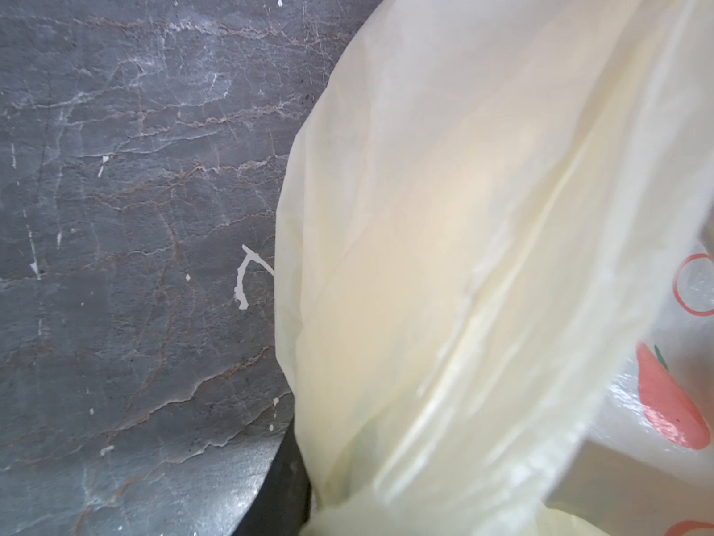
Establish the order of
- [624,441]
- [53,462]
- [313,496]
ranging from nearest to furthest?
1. [313,496]
2. [53,462]
3. [624,441]

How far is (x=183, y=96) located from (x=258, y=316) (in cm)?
9.8

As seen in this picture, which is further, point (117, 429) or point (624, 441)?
point (624, 441)

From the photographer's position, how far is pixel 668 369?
157mm

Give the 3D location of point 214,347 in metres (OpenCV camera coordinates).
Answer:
(-0.060, 0.031, 0.122)

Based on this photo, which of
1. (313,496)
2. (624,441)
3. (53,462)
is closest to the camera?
(313,496)

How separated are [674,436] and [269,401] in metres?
0.19

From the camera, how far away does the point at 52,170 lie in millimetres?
110

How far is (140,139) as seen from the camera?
120mm

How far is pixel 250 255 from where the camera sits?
12.9cm

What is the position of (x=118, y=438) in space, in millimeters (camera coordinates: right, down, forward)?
(-92, 61, 110)

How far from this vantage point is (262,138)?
13.4 centimetres

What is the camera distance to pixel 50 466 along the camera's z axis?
0.10m

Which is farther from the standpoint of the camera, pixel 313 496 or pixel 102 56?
pixel 102 56

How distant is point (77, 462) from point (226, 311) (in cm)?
7.3

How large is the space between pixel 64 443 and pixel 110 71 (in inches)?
5.57

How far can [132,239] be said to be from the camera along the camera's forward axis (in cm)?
11.6

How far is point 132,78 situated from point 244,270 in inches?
3.64

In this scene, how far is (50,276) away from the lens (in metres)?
0.11

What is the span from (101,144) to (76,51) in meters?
0.04

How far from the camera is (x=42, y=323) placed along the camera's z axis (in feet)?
0.35

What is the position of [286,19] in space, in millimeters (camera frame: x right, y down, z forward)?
(-35, -115, 142)
